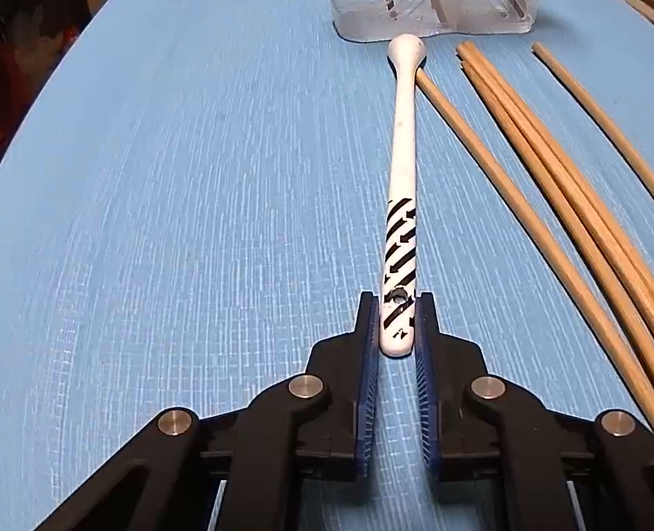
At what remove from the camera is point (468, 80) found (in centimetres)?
20.3

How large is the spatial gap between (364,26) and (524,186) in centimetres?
14.5

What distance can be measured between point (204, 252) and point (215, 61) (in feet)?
0.457

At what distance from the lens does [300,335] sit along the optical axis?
0.436ft

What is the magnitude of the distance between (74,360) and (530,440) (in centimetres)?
14.1

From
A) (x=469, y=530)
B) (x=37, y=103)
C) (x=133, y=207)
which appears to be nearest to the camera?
(x=469, y=530)

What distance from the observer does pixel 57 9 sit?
2.169 ft

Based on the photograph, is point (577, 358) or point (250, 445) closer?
point (250, 445)

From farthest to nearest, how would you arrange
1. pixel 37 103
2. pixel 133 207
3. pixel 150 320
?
pixel 37 103 → pixel 133 207 → pixel 150 320

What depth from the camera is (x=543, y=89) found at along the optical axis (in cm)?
19.5

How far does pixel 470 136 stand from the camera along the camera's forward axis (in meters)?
0.171

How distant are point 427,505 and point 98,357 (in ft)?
0.372

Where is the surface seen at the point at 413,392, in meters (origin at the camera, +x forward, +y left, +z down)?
(0.120, -0.024, 0.038)

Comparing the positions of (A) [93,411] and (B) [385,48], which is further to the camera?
(B) [385,48]

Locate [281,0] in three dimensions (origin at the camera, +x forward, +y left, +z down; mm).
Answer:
(273, 41, -195)

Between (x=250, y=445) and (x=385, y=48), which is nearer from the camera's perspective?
(x=250, y=445)

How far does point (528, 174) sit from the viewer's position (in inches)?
6.40

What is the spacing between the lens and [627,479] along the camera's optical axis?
0.051 metres

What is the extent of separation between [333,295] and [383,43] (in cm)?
17.1

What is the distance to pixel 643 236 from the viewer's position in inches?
5.47

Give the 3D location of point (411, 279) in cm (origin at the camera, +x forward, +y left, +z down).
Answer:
(13.6, -2.7, 0.5)

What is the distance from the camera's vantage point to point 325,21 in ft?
0.817

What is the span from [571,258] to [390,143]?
91 millimetres
